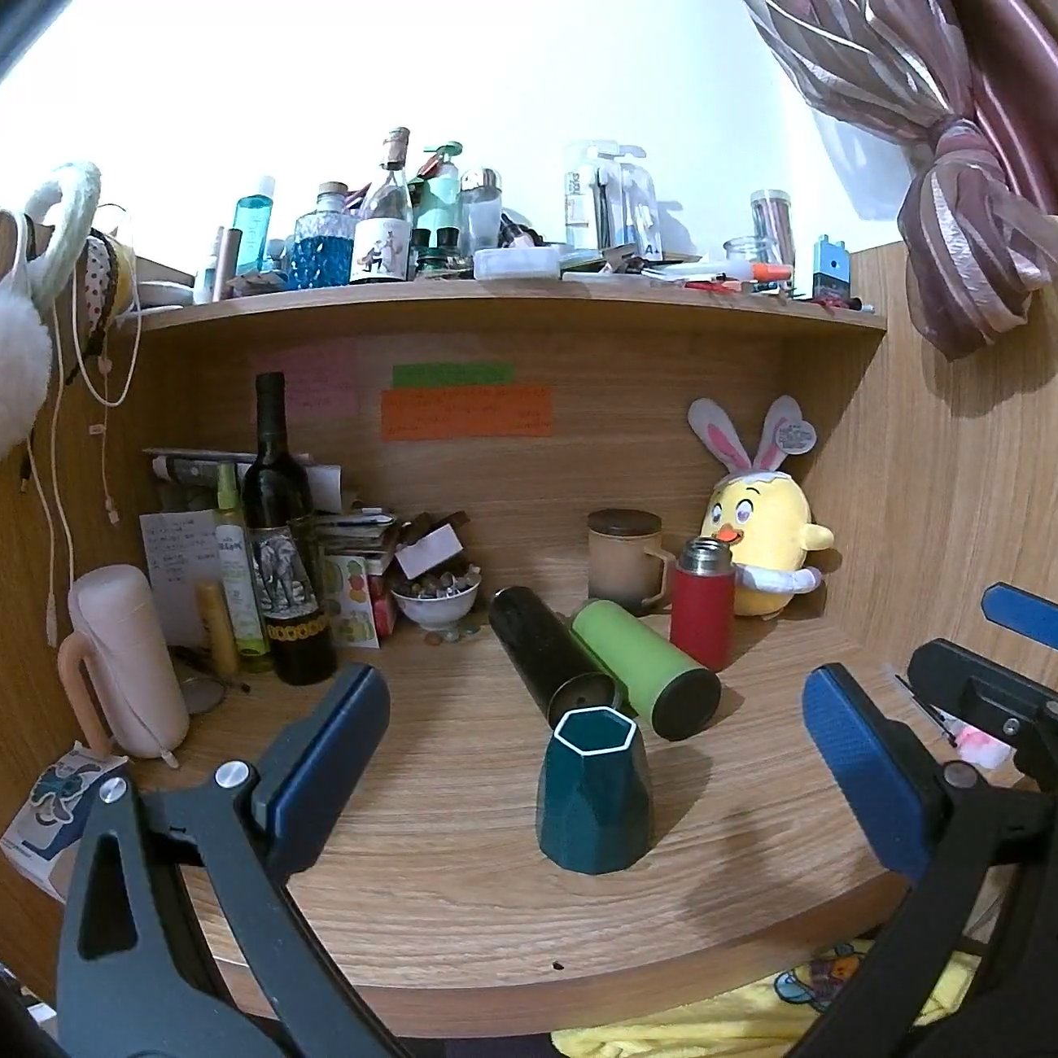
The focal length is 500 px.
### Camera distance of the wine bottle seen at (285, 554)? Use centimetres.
~38.2 centimetres

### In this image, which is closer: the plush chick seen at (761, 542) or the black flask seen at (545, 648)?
the black flask

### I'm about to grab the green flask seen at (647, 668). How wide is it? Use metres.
~0.056 metres

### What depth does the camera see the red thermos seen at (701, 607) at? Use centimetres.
~45.6 centimetres

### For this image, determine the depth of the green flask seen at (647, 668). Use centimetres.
~38.7 centimetres

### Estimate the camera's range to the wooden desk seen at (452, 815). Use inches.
~11.4 inches

